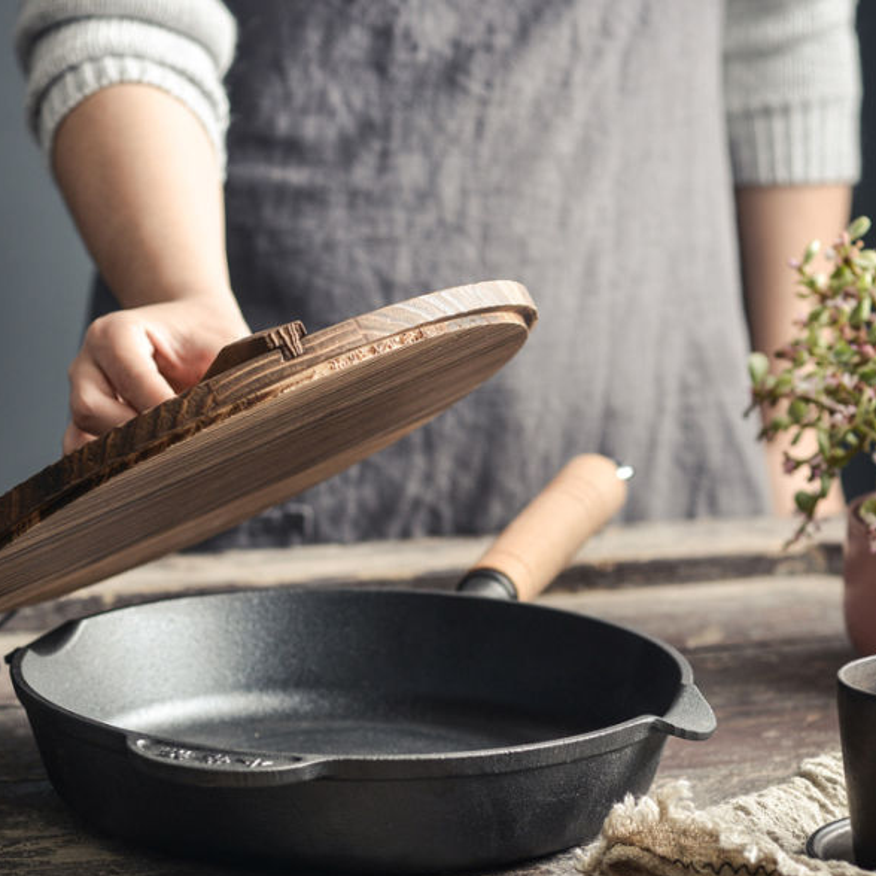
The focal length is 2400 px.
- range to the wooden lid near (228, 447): 876 mm.
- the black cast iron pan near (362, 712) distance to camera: 1036 mm.
